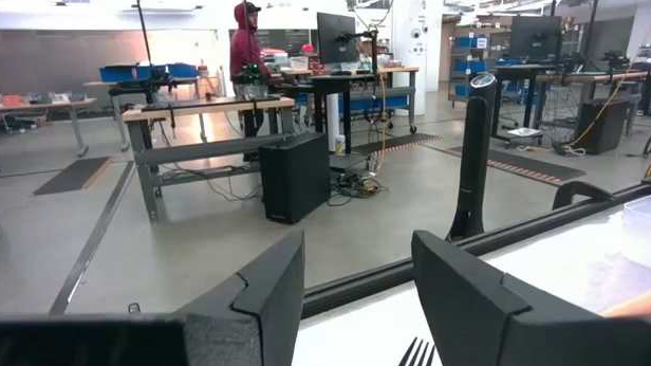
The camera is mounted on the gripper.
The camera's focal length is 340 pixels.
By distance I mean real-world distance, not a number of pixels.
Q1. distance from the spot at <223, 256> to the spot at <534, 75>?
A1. My estimate is 4.00 metres.

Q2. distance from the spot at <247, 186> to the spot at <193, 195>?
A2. My estimate is 0.48 metres.

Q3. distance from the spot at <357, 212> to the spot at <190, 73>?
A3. My estimate is 2.33 metres.

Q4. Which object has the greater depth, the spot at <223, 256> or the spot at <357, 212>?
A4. The spot at <357, 212> sits farther back.

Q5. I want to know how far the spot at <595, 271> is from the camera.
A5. Around 0.41 metres.

